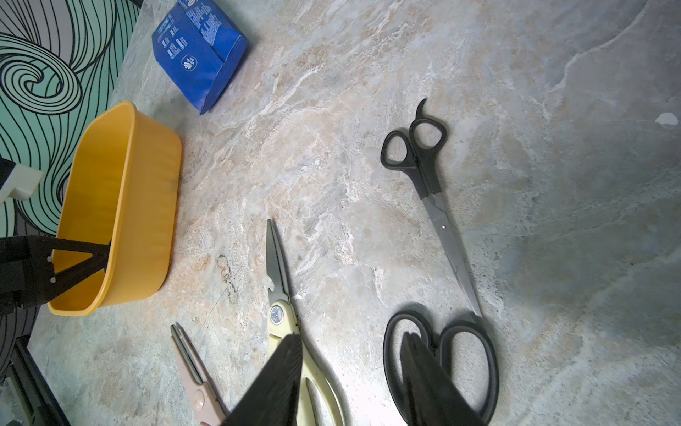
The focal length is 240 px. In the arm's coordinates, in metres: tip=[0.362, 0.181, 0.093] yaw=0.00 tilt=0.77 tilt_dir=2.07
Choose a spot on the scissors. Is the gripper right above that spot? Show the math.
Scissors: at (282, 321)
Spot straight below the gripper: (397, 309)
Error right in the picture: about -0.104 m
Error up in the picture: about -0.018 m
Picture right, in the arm's axes = (cos(yaw), sin(yaw)) = (cos(0.00), sin(0.00)) = (1.000, 0.000)
Picture up, in the arm's axes = (-sin(yaw), cos(yaw)) = (0.000, 1.000)
Move = error right * picture right + error up * picture up = -0.104 * (1.000, 0.000) + (-0.018) * (0.000, 1.000) = (-0.104, -0.018) m
New position = tip + move = (0.362, 0.181) + (-0.104, -0.018) = (0.258, 0.163) m
Length of the move = sqrt((-0.104)^2 + (-0.018)^2) = 0.106 m
Lined up (within 0.02 m)? 0.106 >= 0.02, so no
